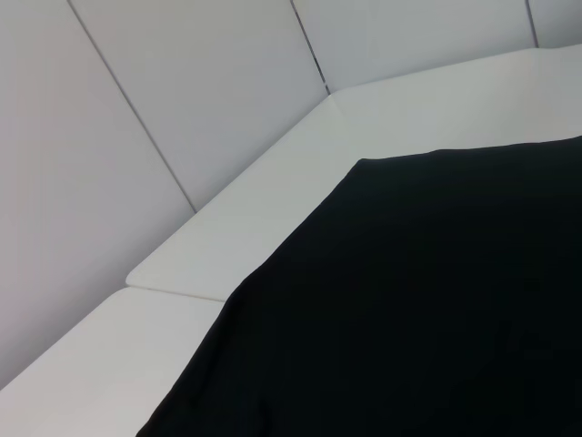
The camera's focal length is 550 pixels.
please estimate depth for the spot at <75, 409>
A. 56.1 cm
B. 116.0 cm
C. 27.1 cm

A. 56.1 cm

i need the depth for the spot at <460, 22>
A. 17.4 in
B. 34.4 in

B. 34.4 in

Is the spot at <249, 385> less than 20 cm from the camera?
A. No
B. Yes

A. No

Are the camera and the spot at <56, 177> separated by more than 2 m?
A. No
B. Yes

A. No

